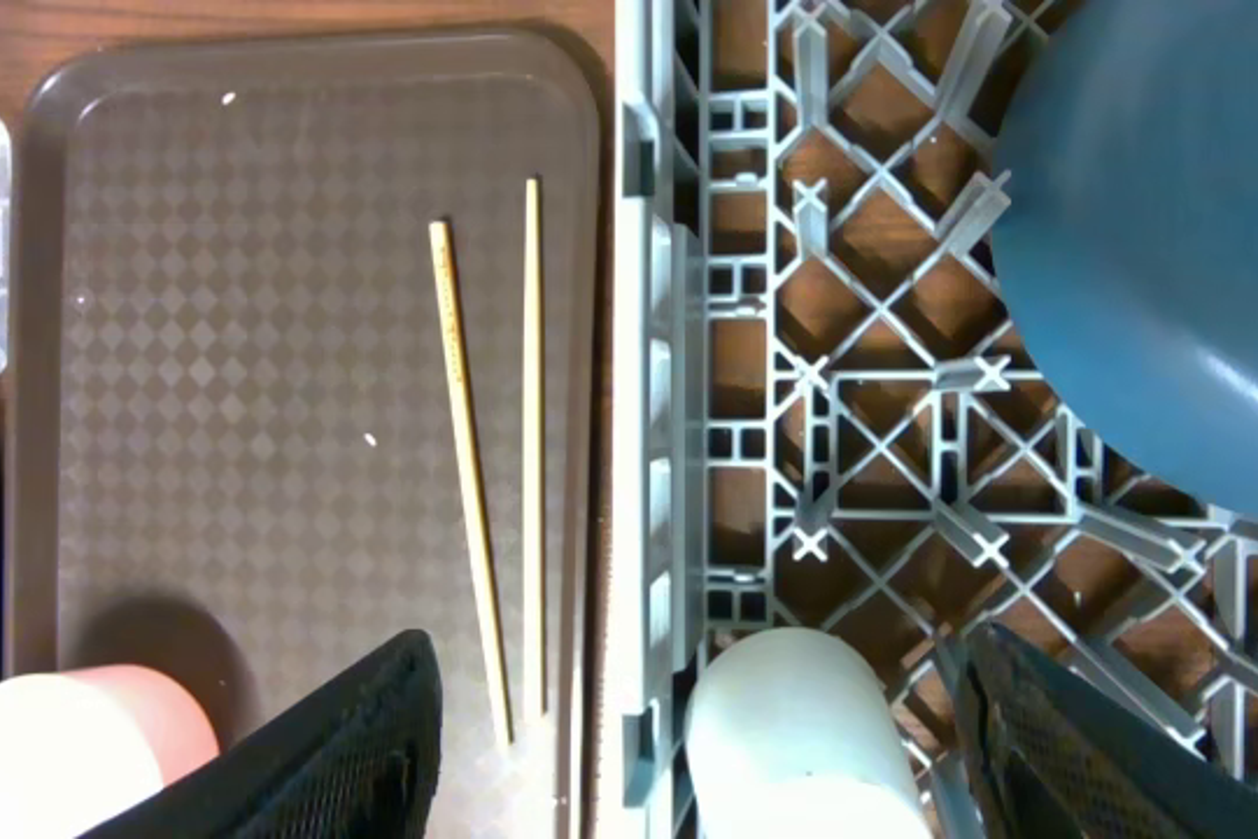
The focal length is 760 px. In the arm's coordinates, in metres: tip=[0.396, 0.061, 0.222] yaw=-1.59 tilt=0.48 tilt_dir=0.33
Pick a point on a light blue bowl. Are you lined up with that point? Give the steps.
Light blue bowl: at (1219, 150)
Where the gripper would land: (781, 512)
Error right in the image ≈ 0.121 m
Error up in the image ≈ 0.108 m
Image right, in the arm's axes = (cos(yaw), sin(yaw)) = (cos(-1.59), sin(-1.59)) = (-0.019, -1.000)
Image up, in the arm's axes = (-sin(yaw), cos(yaw)) = (1.000, -0.019)
Move = error right × image right + error up × image up = 0.121 × (-0.019, -1.000) + 0.108 × (1.000, -0.019) = (0.106, -0.123) m
Goal = tip + move = (0.396, 0.061) + (0.106, -0.123) = (0.502, -0.062) m
Distance to move = √(0.106² + (-0.123)²) = 0.162 m
Lined up (within 0.02 m)? 0.162 ≥ 0.02, so no
